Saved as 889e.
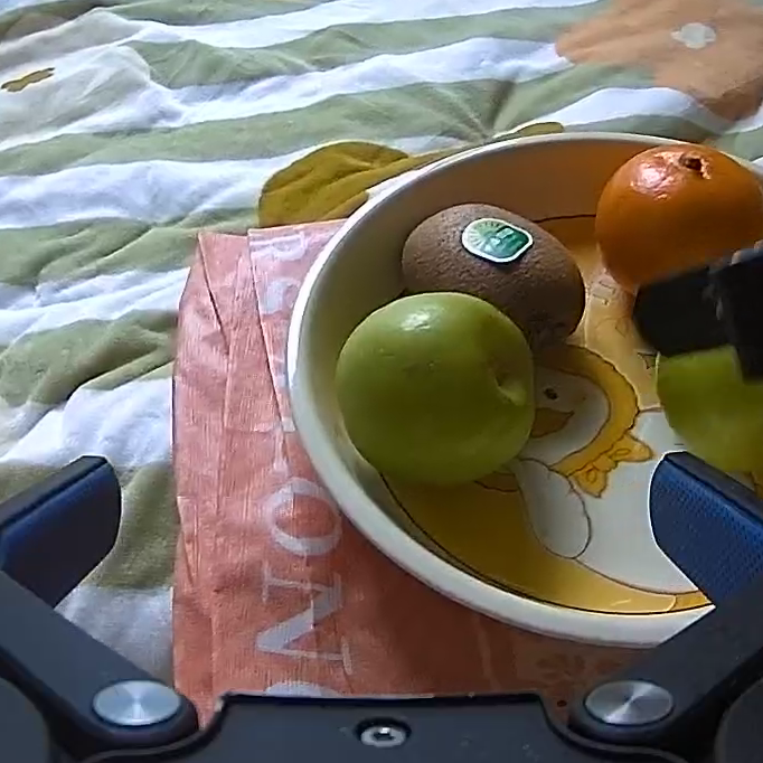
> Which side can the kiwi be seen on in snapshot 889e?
Right.
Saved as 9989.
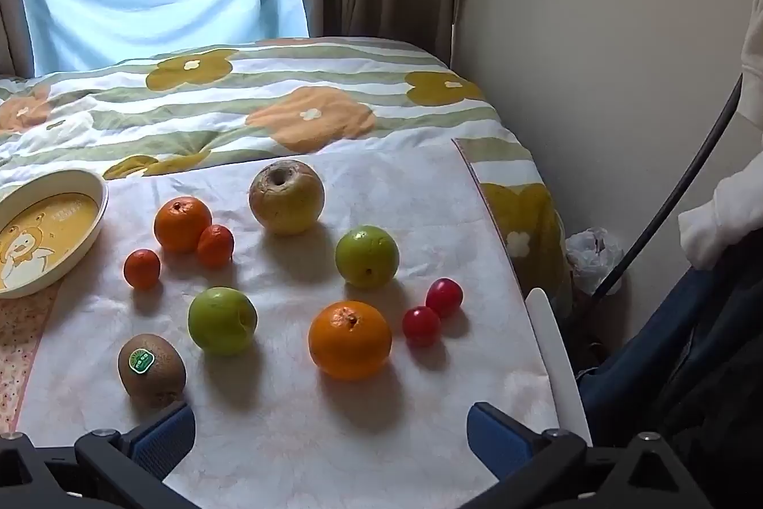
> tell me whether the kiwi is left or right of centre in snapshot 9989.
Left.
